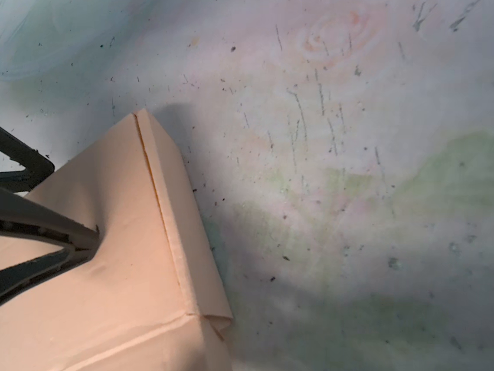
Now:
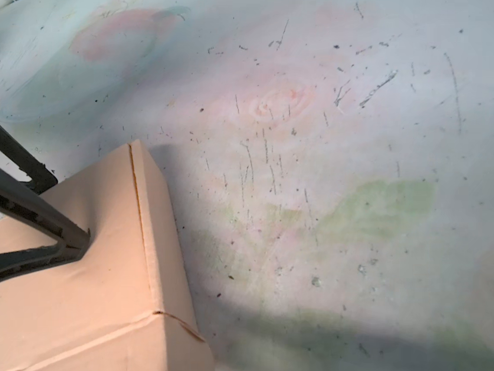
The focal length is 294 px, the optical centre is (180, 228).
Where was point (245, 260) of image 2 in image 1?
[302, 237]
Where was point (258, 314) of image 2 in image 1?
[323, 301]
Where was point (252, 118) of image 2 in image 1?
[300, 56]
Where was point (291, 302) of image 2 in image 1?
[362, 287]
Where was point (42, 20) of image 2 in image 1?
out of view
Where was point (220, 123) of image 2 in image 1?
[258, 65]
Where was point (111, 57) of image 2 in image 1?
out of view
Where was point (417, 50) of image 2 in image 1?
out of view
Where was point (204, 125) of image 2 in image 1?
[238, 69]
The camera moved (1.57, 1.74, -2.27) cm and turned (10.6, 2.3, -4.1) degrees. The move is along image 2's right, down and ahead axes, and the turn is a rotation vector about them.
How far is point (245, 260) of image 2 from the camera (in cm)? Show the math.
Match in image 1: (302, 237)
Lens distortion: small
With the camera's turn undone = (302, 237) rotated by (-10.6, -2.3, 4.1) degrees = (288, 300)
Parallax in x = 288 - 245 = 43 px
Pixels from centre = 288 - 180 = 108 px
Depth = (focal length * move right - pixels from centre * move ahead) / parallax = (294 * 1.57 - 108 * (-2.27)) / 43 = (461.58 - (-245.16)) / 43 = 706.74 / 43 = 16.4 cm
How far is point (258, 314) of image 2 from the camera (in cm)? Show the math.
Match in image 1: (323, 301)
Lens distortion: small, but non-square pixels can throw off triangulation
Depth by eye ~ 14.6 cm
